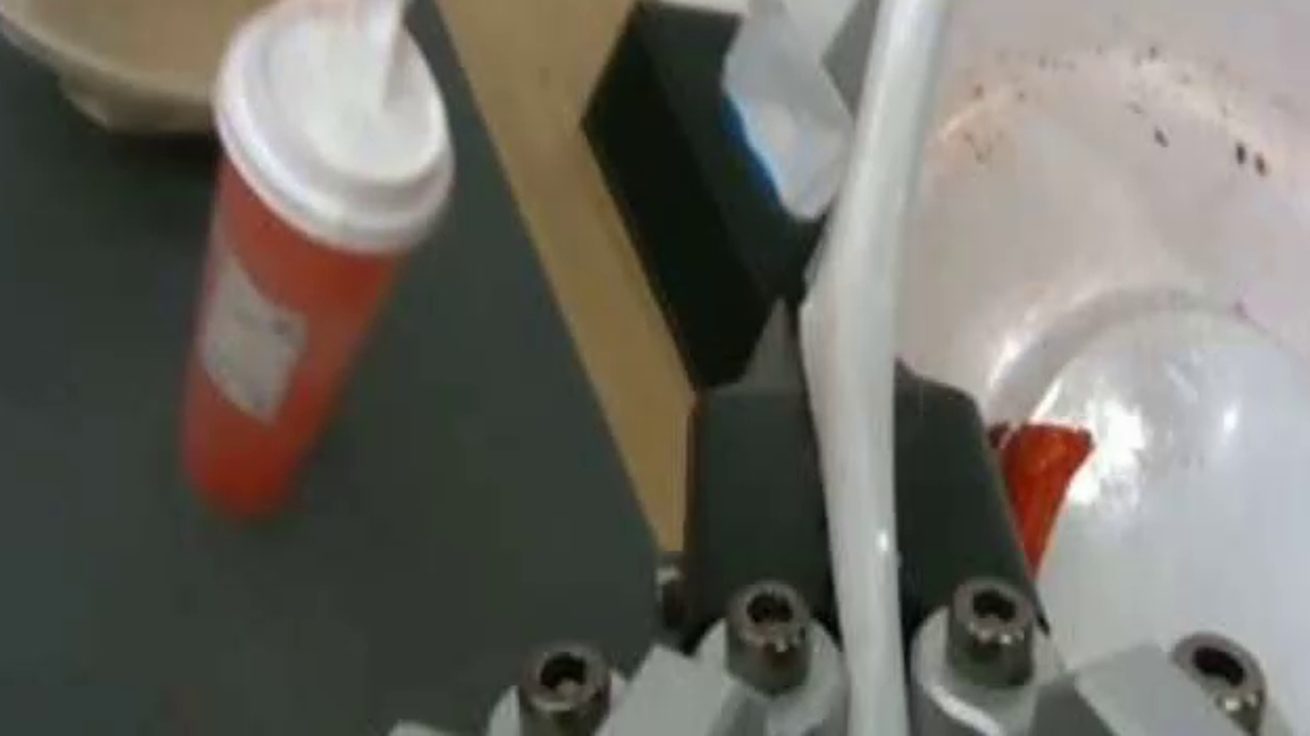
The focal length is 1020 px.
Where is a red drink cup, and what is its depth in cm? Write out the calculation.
Location: (333, 127)
Opposite edges: (210, 229), (411, 250)
Apparent span = sqrt((411 - 210)**2 + (250 - 229)**2) = 202 px
Physical span ~ 7.9 cm
Distance = focal length * physical span / apparent span = 1020 * 7.9 / 202 = 39.9 cm
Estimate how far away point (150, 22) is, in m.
0.573
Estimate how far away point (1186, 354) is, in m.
0.189
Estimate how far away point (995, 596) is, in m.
0.098
